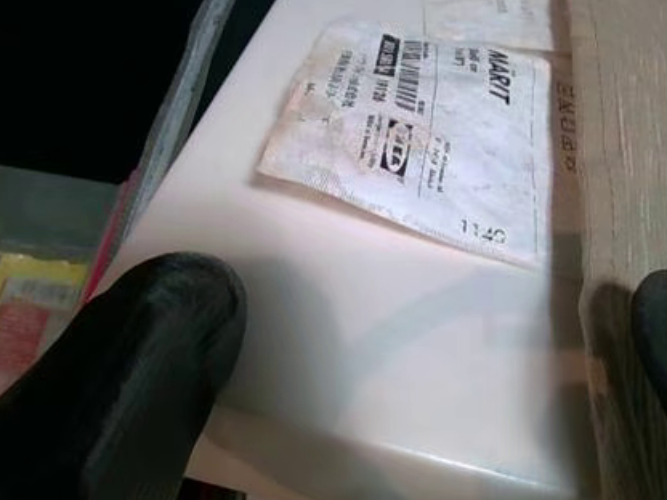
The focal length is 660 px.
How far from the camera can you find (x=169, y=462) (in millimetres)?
79

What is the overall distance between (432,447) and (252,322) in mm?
34

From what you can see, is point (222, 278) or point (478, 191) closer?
point (222, 278)

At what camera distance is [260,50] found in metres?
0.15

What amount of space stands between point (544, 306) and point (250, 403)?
0.05m

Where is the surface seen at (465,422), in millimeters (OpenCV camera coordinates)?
(20, 26, 99)

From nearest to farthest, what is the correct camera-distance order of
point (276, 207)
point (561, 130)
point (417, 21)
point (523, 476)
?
point (523, 476)
point (276, 207)
point (561, 130)
point (417, 21)

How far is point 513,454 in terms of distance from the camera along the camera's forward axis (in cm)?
9.7

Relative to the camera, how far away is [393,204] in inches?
4.75

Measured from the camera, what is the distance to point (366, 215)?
0.12 metres

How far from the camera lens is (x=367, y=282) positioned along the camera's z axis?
4.43 inches

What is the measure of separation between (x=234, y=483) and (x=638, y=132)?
0.11m

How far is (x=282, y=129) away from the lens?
5.00 inches

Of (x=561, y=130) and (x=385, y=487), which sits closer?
(x=385, y=487)

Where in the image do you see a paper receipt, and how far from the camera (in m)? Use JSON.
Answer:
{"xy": [412, 137], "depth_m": 0.131}

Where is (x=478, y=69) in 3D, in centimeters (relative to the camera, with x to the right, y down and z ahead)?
(3.4, -4.2, 14.9)

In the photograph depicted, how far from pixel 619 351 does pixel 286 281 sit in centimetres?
5.5

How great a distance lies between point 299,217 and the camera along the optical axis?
0.12m
